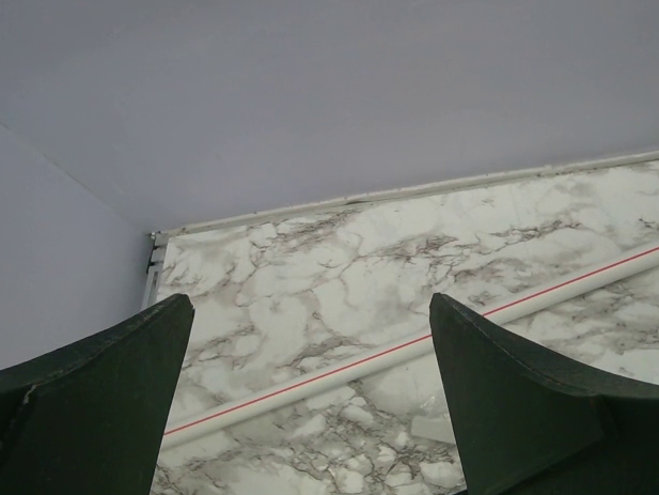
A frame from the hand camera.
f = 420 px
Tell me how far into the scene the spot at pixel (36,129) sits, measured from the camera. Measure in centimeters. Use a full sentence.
The estimated depth of the spot at pixel (36,129) from the camera is 49.4 centimeters.
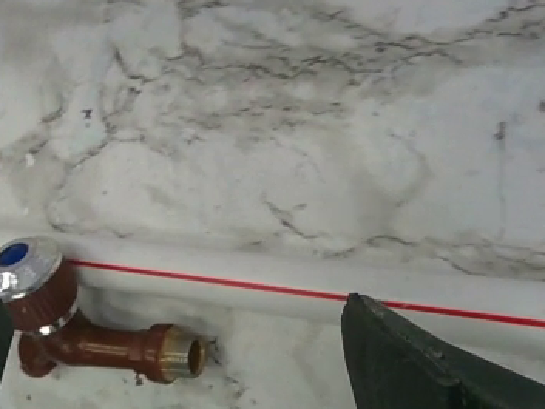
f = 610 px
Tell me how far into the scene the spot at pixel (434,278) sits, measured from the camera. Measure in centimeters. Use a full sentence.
The estimated depth of the spot at pixel (434,278) from the camera is 22.9 centimeters.
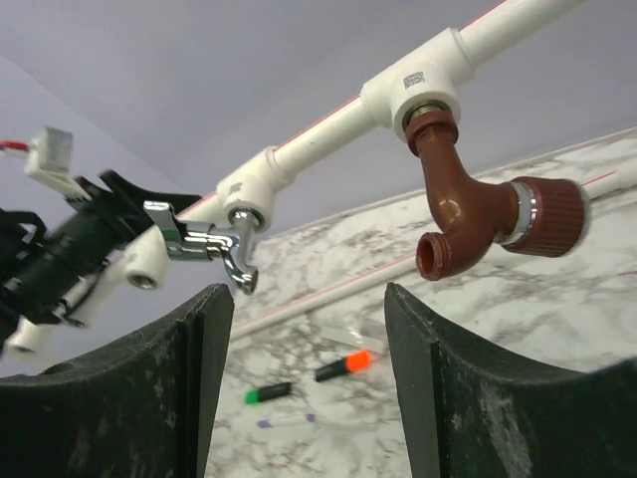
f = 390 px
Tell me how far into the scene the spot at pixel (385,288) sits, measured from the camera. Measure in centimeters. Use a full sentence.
The estimated depth of the spot at pixel (385,288) from the camera is 69.1 centimeters.
